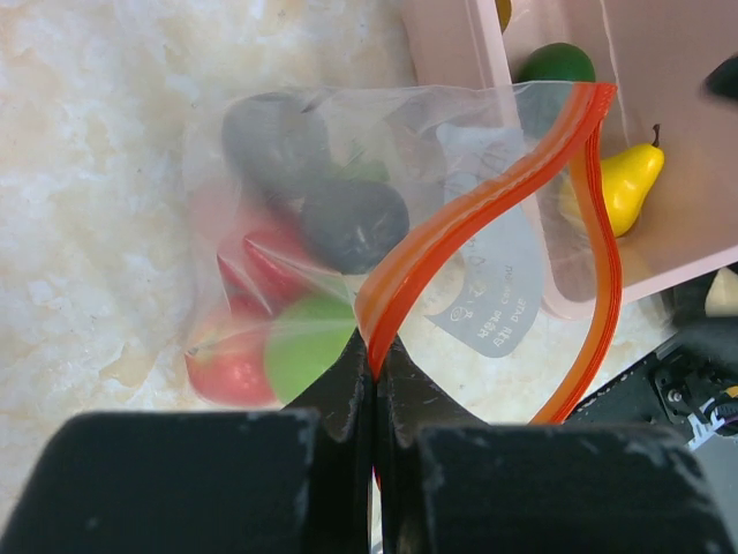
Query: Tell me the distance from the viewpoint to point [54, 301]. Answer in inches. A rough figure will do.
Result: 12
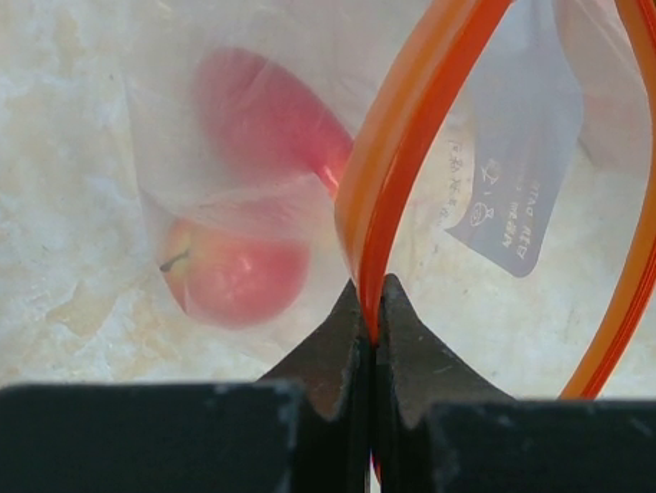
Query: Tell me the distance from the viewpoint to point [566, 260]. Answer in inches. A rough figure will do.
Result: 16
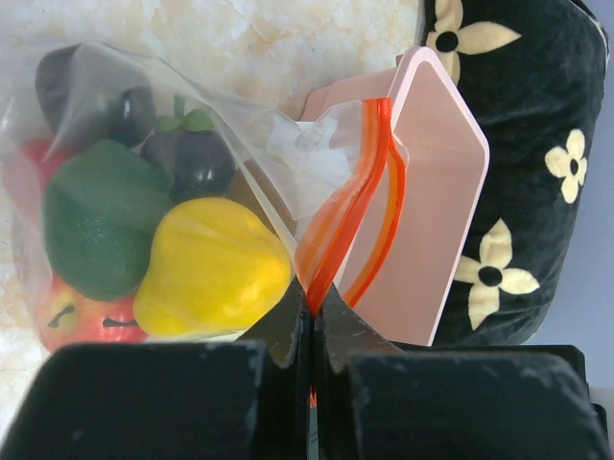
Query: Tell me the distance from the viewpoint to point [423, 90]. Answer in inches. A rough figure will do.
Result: 15
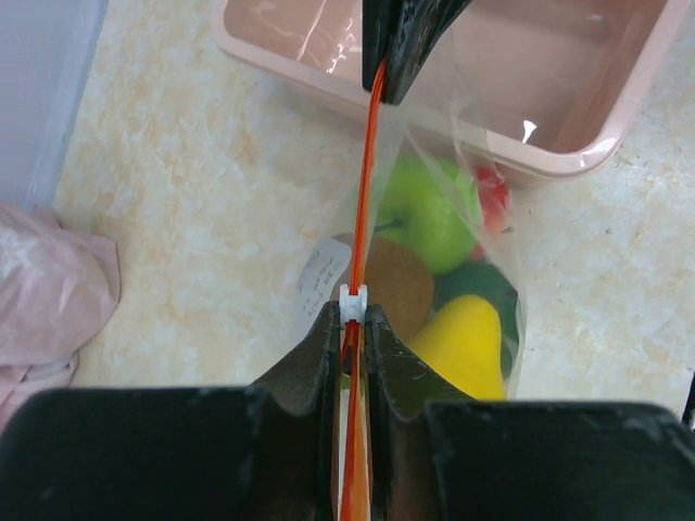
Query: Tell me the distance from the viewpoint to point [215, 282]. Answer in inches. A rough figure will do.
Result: 18
